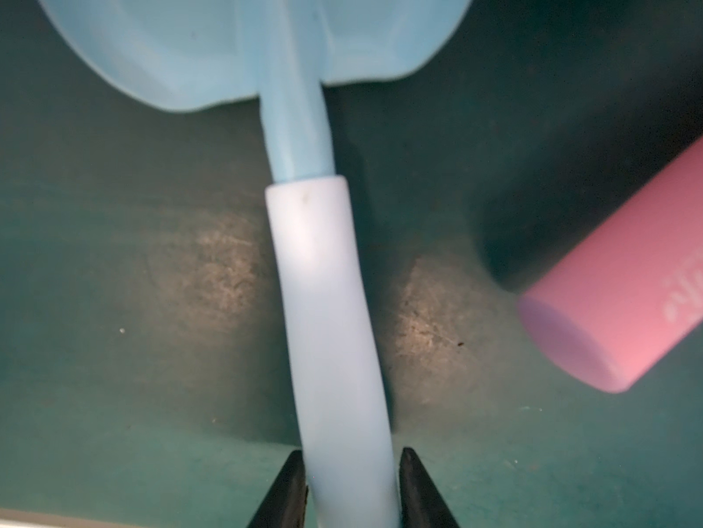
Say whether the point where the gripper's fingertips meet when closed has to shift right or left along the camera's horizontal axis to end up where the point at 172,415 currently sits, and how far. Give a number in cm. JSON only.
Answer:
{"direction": "left", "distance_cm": 6.0}

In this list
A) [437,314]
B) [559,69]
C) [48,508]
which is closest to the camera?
[559,69]

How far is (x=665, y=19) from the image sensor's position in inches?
2.55

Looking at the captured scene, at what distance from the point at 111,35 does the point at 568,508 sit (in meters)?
0.217

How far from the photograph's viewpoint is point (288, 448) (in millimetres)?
105

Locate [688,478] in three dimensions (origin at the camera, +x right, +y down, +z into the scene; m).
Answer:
(0.151, 0.089, 0.126)

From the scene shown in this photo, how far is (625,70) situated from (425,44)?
46 millimetres

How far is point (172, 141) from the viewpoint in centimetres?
6.8

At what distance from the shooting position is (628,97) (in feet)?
0.228

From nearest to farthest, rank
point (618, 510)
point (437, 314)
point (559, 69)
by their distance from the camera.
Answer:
point (559, 69)
point (437, 314)
point (618, 510)

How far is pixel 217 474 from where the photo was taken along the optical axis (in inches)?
4.26

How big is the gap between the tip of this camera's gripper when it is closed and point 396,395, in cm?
2.0

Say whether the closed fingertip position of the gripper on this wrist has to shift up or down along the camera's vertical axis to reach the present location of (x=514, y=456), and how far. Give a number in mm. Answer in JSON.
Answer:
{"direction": "down", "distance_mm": 18}

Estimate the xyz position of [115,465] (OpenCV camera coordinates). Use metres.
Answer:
(-0.085, 0.068, 0.103)

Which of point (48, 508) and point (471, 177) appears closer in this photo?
point (471, 177)

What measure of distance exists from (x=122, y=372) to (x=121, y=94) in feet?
0.236

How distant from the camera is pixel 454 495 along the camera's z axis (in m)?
0.122

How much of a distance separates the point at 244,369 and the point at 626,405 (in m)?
0.139

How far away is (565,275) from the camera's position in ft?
0.211

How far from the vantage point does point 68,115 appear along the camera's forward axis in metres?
0.065

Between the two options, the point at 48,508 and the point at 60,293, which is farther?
the point at 48,508

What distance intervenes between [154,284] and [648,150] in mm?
130

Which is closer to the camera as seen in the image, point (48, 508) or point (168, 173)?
point (168, 173)

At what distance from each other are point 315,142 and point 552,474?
152mm

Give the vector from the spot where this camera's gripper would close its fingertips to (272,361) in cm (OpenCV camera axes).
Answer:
(-2.5, -2.6, -0.2)

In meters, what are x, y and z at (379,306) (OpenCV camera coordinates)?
(0.008, 0.012, 0.086)

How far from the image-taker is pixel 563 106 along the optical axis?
0.069 meters
